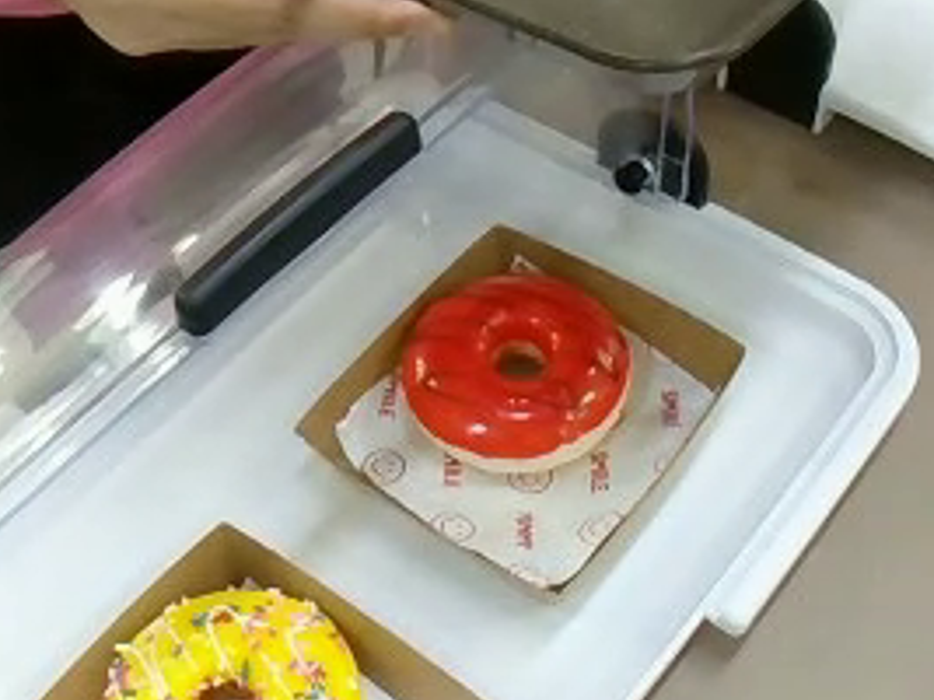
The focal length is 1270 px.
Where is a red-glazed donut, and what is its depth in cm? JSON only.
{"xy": [512, 365], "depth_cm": 51.7}
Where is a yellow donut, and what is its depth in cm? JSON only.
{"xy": [257, 645], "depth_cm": 44.5}
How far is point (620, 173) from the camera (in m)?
0.553
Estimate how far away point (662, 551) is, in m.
0.494
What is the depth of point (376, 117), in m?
0.369
